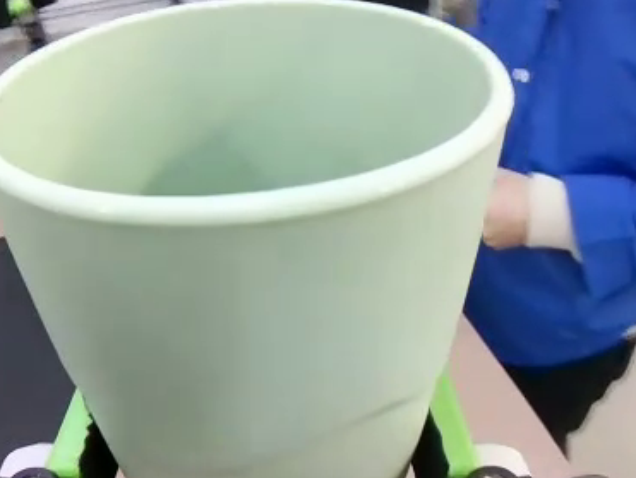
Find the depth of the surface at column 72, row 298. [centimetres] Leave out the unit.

7

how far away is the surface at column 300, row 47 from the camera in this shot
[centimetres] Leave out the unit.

12

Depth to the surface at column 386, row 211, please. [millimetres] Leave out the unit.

65

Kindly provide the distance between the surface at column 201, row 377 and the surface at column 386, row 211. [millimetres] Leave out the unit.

32

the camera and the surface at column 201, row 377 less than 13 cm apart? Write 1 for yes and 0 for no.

1

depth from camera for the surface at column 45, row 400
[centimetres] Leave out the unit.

51

